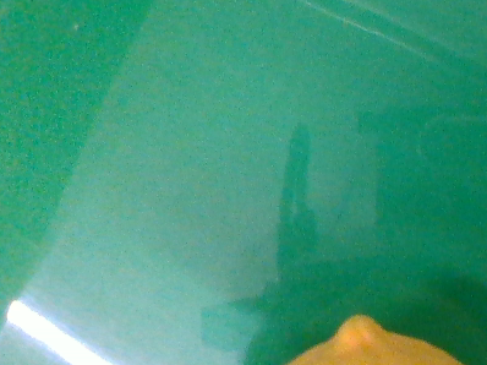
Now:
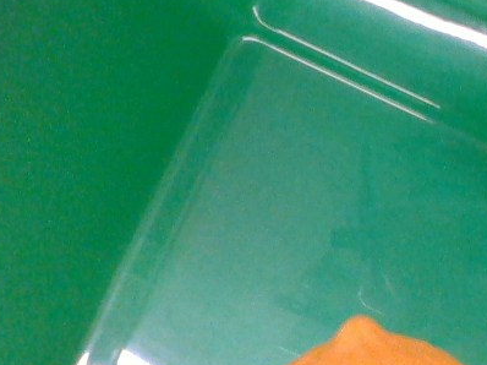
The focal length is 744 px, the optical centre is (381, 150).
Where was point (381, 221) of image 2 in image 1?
[373, 133]
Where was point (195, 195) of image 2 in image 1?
[23, 86]
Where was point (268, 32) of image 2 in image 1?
out of view
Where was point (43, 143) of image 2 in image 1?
out of view
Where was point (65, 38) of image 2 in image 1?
out of view
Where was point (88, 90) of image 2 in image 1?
out of view
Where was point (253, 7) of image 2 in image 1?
out of view
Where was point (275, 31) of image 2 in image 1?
out of view
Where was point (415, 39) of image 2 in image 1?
out of view
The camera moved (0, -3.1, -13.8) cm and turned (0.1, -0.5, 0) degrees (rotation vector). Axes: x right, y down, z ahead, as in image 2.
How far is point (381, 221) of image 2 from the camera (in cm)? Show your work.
In image 1: (373, 133)
Lens distortion: small
Without the rotation = (373, 133) rotated by (-0.1, 0.5, 0) degrees = (379, 134)
Disparity in y = 134 - 221 = -87 px
Pixels from centre = 134 - 150 = -16 px
Depth = (focal length · move down - pixels from centre · move ahead) / disparity = (744 · (-3.1) - (-16) · (-13.8)) / (-87) = (-2306.4 - 220.8) / (-87) = -2527.2 / (-87) = 29.0 cm
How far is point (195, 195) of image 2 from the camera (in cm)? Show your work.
In image 1: (23, 86)
Lens distortion: too large to triangulate
Depth by eye ≈ 29.8 cm
